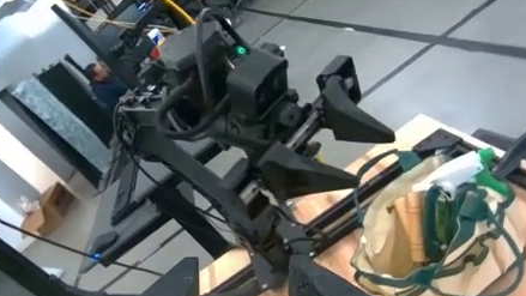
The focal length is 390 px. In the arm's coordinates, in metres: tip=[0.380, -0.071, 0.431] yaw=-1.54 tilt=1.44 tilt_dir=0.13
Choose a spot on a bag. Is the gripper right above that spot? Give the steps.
Bag: pixel (471, 247)
Spot straight below the gripper: below the picture
Offset right in the picture ≈ 0.112 m
Offset up in the picture ≈ 0.264 m
Picture right, in the arm's axes = (cos(yaw), sin(yaw)) = (cos(-1.54), sin(-1.54)) = (0.031, -1.000)
Picture up, in the arm's axes = (-sin(yaw), cos(yaw)) = (1.000, 0.031)
Move = offset right × picture right + offset up × picture up = 0.112 × (0.031, -1.000) + 0.264 × (1.000, 0.031) = (0.267, -0.104) m
Goal = tip + move = (0.380, -0.071) + (0.267, -0.104) = (0.647, -0.175) m
Distance to move = √(0.267² + (-0.104)²) = 0.287 m
Lined up (within 0.02 m)? 0.287 ≥ 0.02, so no
